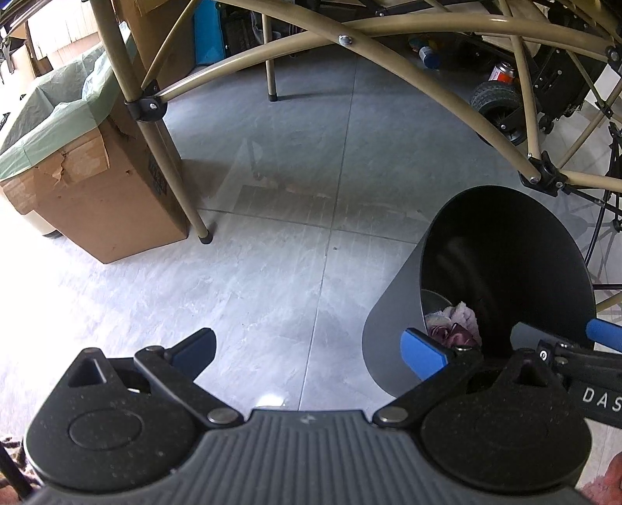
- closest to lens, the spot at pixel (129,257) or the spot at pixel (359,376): The spot at pixel (359,376)
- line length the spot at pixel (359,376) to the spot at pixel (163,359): 39 cm
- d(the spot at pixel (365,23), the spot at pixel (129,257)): 55 cm
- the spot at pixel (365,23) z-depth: 14 cm
